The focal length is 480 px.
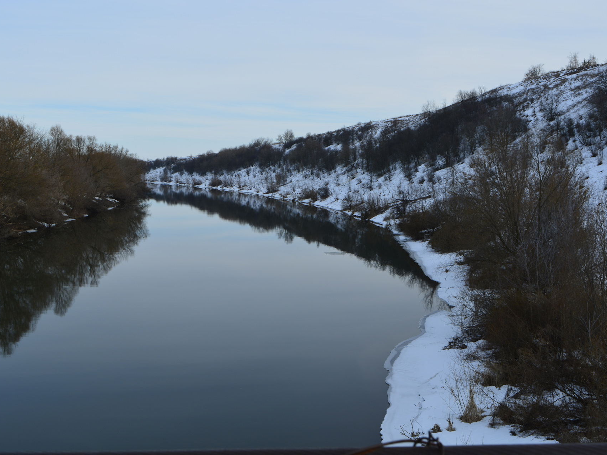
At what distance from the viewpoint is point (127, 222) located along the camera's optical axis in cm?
3963

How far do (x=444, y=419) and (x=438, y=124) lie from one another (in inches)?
1994

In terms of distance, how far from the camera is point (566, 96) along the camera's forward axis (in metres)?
45.9

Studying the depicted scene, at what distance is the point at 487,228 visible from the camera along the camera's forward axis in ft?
48.1

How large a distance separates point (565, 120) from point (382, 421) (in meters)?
36.9

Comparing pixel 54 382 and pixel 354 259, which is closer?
pixel 54 382

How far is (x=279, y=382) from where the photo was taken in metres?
10.3

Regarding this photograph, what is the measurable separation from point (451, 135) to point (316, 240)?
25510 millimetres

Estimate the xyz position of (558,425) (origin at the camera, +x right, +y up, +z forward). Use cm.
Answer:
(386, -299, 713)

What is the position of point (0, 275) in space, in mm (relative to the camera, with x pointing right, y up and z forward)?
(-12790, -2027, 20448)

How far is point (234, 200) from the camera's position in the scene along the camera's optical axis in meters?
66.0

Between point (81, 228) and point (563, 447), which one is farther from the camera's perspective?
point (81, 228)

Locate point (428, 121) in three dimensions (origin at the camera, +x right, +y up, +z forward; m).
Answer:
(15.90, 13.55, 60.55)

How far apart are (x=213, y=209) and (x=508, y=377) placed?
46592 mm

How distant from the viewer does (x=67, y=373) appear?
1103 centimetres

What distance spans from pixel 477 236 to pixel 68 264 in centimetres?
1842

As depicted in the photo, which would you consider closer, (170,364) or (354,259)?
(170,364)

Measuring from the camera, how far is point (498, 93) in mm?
59678

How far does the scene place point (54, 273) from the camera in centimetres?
2108

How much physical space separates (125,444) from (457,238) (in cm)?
1596

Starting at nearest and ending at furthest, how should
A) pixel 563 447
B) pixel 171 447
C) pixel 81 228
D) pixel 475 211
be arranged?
pixel 563 447, pixel 171 447, pixel 475 211, pixel 81 228

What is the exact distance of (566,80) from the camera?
51774mm

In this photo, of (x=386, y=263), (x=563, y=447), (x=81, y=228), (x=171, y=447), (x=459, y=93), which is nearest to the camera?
(x=563, y=447)
